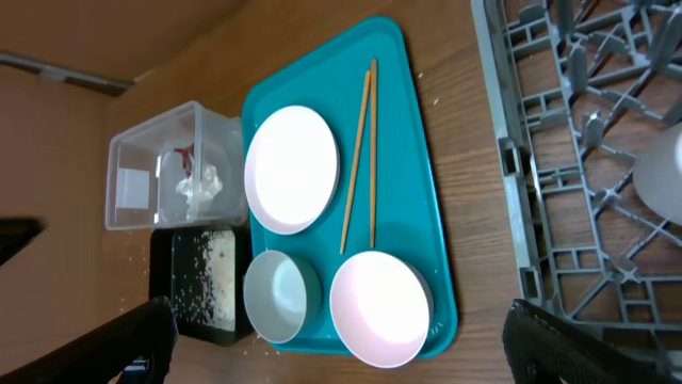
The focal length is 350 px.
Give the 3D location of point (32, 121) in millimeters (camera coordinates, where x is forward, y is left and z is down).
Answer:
(885, 790, -179)

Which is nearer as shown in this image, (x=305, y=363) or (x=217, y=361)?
(x=305, y=363)

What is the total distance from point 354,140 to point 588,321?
0.308 metres

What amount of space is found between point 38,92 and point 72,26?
345mm

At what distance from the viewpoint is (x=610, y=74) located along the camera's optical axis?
0.290 meters

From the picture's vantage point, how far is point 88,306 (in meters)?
0.918

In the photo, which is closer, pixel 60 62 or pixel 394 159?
pixel 394 159

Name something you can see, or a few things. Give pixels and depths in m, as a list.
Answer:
- cup (664, 176): 0.207 m

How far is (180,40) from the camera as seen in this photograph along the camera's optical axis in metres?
0.739

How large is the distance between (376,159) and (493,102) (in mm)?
188

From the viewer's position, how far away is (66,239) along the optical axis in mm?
904

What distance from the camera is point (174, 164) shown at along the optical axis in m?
0.715

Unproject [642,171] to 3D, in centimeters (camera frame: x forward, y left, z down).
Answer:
(24.5, -21.8, -1.4)

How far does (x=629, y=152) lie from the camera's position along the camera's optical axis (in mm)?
289

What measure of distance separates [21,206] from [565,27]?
1134 millimetres

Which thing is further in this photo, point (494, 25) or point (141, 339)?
point (494, 25)

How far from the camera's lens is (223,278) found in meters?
0.593

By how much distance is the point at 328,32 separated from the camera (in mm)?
505
